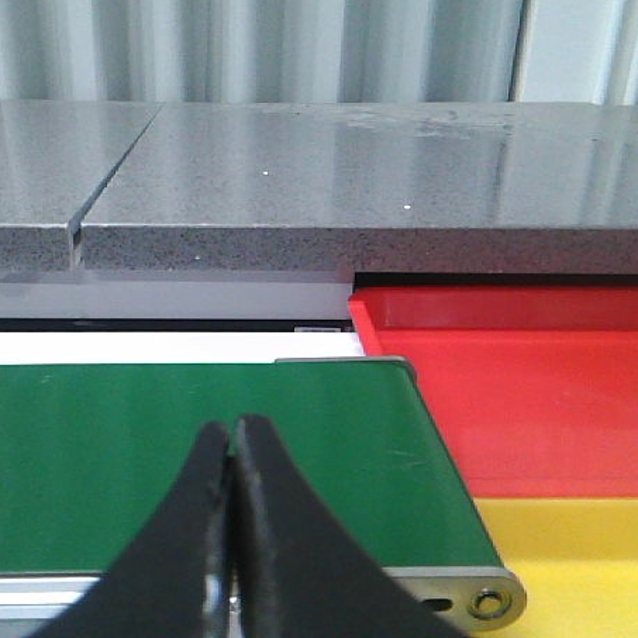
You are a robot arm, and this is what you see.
Question: Can you see if the red tray near <542, 385> is left of the fingertips? Yes or no?
Answer: no

Question: Suppose you drive the end effector forward by 16 centimeters. Would you still come up short of the red tray near <542, 385>? Yes or no?
Answer: yes

